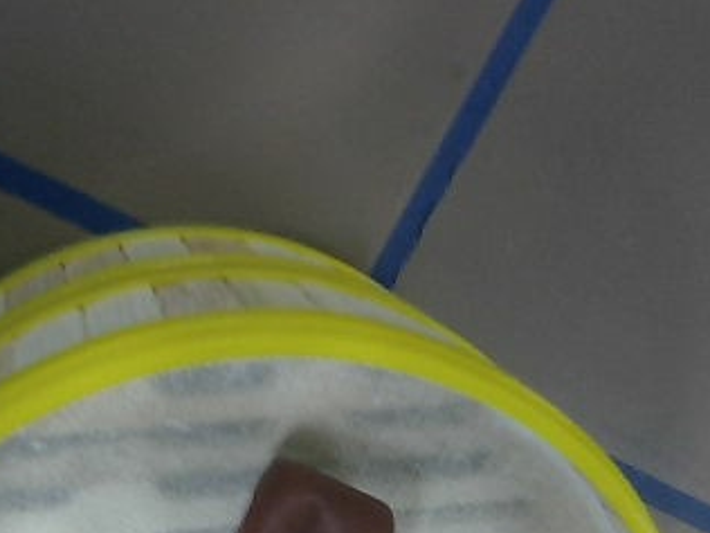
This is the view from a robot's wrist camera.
Operator: Is it point [481, 516] or point [261, 340] that's closer to the camera?
Robot: point [261, 340]
Operator: Let me know how far beyond point [129, 430] point [598, 262] sits along the viewing direction.
Robot: 12.5 cm
Operator: depth from camera for point [272, 142]
Robot: 32.8 cm
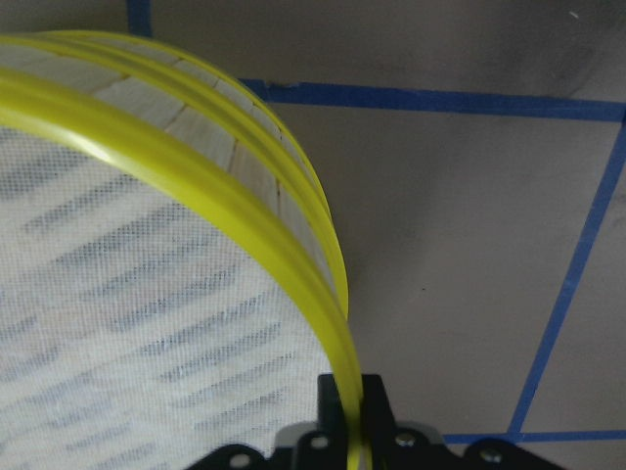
Operator: Is it point [344, 378] or point [222, 18] that's closer to the camera?
Robot: point [344, 378]
Operator: Let me know how far beyond point [120, 368] point [557, 91] sits along the viewing direction.
Robot: 4.9 cm
Operator: depth from camera for point [151, 425]
Robot: 18.4 cm
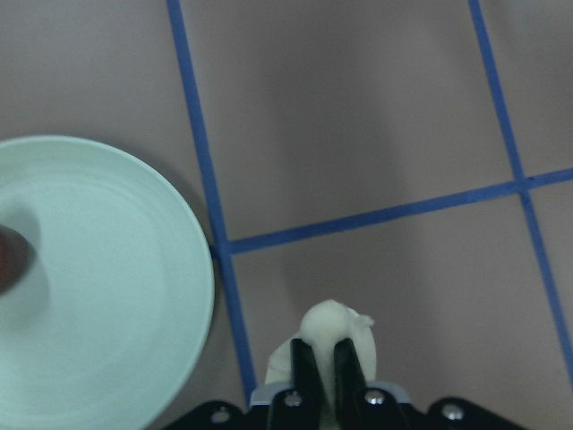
Operator: depth from camera for point [356, 268]
Robot: 30.2 cm
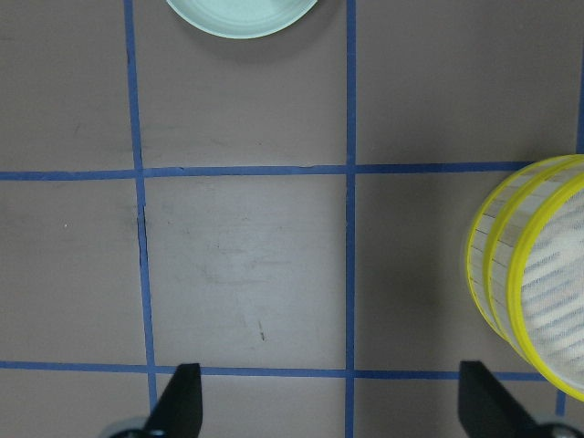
Operator: depth from camera for point [318, 157]
Robot: 46.5 cm
